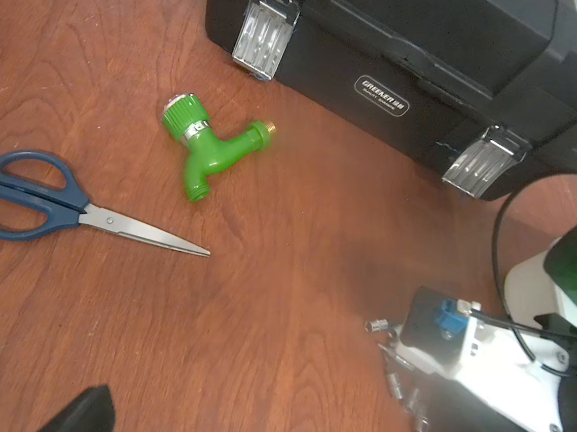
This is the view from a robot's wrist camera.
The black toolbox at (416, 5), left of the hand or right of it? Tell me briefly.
Right!

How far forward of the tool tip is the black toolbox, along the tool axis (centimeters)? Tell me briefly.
Roughly 25 centimetres.

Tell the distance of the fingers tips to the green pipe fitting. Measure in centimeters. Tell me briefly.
Looks like 22 centimetres.

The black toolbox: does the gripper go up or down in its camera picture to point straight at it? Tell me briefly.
It's up.

